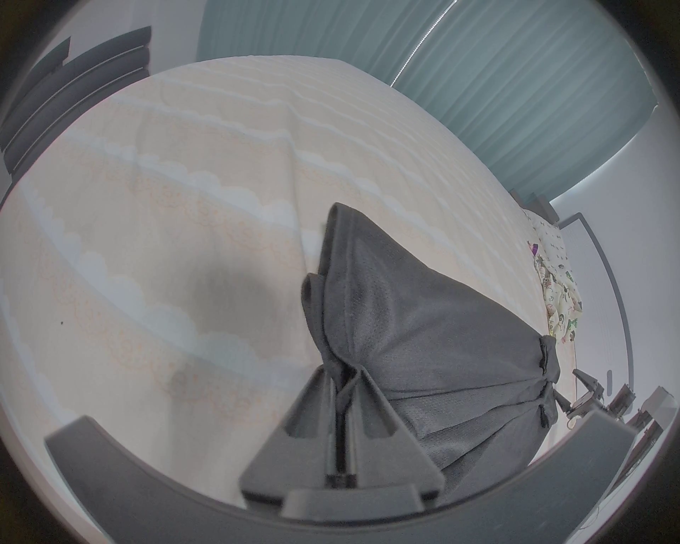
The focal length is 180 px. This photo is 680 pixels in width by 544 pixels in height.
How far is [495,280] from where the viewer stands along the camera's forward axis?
0.21 metres

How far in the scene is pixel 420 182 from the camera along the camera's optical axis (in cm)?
21.1

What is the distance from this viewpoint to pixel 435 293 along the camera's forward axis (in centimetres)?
13.0

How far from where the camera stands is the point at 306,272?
10.0 centimetres

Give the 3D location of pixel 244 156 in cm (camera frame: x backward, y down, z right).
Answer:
(-11.3, -8.6, -7.1)

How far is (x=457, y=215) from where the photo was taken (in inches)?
8.97

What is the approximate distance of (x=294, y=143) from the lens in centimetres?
14.1

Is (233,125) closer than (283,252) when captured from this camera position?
No

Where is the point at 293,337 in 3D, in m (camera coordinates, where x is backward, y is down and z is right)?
(-0.083, 0.031, -0.022)

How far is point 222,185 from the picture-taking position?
0.10 meters

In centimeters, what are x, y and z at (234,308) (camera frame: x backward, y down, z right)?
(-7.6, 1.7, -4.8)

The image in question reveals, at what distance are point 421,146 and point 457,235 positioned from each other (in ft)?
0.72

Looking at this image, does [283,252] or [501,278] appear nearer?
[283,252]

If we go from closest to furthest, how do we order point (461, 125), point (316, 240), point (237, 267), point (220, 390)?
1. point (220, 390)
2. point (237, 267)
3. point (316, 240)
4. point (461, 125)

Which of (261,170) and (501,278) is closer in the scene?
(261,170)

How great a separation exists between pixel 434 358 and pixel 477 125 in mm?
1660

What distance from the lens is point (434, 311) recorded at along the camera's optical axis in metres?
0.12

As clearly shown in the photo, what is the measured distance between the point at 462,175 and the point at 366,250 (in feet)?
1.39

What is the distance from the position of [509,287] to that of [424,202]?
21.7 cm

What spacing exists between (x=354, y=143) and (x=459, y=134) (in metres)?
1.50

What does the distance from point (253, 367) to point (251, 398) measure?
0.045ft

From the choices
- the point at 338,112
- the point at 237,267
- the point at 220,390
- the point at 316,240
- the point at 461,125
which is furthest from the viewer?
the point at 461,125

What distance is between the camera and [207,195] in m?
0.09
